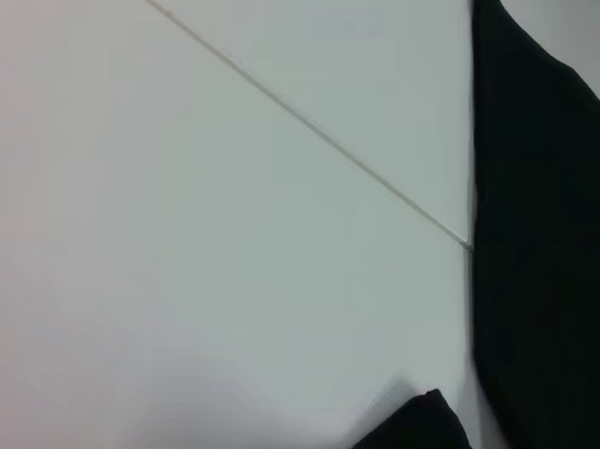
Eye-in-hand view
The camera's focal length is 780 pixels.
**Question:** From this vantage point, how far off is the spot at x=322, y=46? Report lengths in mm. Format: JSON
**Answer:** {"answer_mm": 384}

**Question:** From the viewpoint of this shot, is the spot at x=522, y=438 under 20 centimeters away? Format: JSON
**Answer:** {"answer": false}

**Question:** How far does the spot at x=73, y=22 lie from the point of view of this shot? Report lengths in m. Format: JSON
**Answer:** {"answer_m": 0.277}

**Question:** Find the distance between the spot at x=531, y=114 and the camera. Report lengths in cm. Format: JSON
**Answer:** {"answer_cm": 51.4}

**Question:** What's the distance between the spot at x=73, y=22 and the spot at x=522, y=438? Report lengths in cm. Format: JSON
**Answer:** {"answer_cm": 24.0}

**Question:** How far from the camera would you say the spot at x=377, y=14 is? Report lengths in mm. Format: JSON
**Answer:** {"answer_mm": 442}

